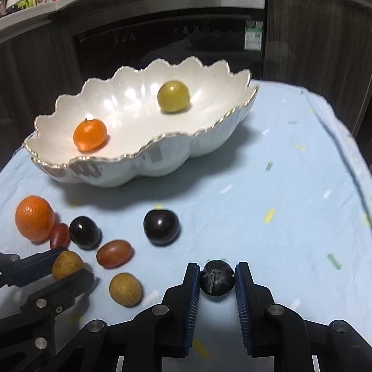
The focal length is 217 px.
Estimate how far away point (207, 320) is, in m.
0.124
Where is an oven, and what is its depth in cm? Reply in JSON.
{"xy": [172, 39], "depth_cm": 43.7}
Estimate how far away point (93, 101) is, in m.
0.271
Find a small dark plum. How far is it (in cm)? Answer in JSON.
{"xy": [216, 278], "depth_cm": 12.4}
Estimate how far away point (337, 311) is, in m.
0.120
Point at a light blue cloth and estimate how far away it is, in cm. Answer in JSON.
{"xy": [302, 214], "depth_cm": 17.3}
